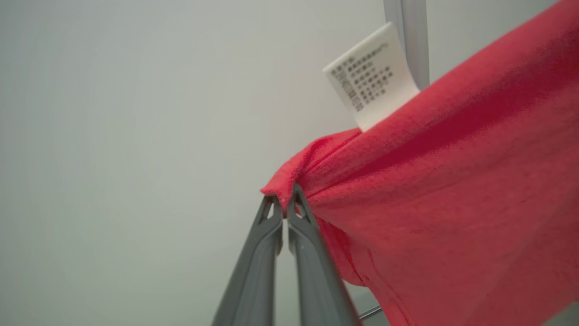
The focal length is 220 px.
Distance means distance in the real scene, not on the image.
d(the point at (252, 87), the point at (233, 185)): 137 mm
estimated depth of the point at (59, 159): 303 mm
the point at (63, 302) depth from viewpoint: 321 mm
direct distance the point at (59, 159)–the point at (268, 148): 299 mm
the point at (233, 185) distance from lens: 316 mm
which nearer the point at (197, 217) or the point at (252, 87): the point at (252, 87)
